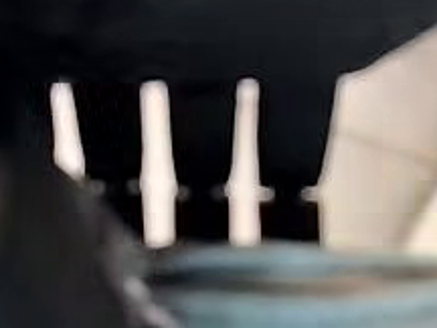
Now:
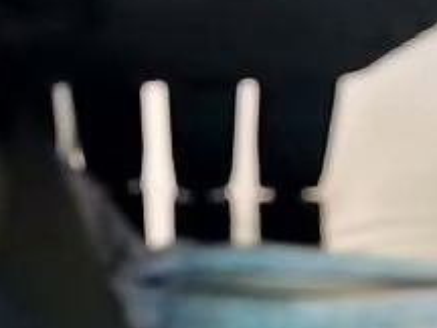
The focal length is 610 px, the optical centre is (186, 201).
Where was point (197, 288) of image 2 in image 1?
moved
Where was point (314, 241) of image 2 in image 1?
on the gripper
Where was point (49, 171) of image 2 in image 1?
on the gripper
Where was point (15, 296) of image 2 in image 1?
on the gripper
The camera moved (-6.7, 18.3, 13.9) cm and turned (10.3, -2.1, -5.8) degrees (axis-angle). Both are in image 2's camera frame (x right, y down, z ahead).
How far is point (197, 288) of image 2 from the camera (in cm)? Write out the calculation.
Same point in image 1: it moved, so can't triangulate
Depth ≈ 11.1 cm
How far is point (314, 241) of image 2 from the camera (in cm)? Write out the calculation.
Same point in image 1: it moves with the camera, so can't triangulate
Depth ≈ 13.2 cm
